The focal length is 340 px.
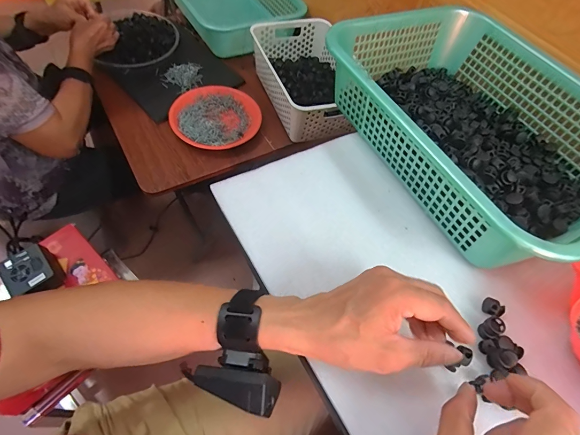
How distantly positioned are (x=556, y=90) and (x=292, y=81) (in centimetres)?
48.2

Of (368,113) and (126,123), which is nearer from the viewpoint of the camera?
(368,113)

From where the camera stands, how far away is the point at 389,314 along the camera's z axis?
0.252m

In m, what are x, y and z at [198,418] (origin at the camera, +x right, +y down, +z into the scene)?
(-0.107, 0.233, 0.390)

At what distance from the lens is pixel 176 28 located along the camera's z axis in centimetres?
88.8

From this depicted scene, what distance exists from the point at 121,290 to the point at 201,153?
0.452m

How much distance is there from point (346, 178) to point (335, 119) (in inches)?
13.35

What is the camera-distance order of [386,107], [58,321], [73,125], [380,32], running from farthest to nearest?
[73,125] → [380,32] → [386,107] → [58,321]

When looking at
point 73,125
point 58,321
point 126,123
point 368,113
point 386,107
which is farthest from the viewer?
point 126,123

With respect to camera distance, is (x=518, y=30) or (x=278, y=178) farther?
(x=518, y=30)

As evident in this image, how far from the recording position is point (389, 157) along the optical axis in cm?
42.9

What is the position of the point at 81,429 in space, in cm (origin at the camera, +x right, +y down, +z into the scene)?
(-25.1, 25.5, 40.4)

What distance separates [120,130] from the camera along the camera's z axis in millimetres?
743

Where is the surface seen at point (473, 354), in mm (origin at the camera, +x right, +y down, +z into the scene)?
(178, 133, 326)

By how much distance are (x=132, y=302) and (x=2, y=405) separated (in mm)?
540

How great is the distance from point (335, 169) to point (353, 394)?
10.24 inches

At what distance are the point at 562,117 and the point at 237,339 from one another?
526mm

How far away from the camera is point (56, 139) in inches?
24.49

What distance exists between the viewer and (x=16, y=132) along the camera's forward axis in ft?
1.886

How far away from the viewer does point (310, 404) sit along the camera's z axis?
469 mm

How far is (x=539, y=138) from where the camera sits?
0.486 m

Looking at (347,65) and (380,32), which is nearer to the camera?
(347,65)

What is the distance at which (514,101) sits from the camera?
0.512 m
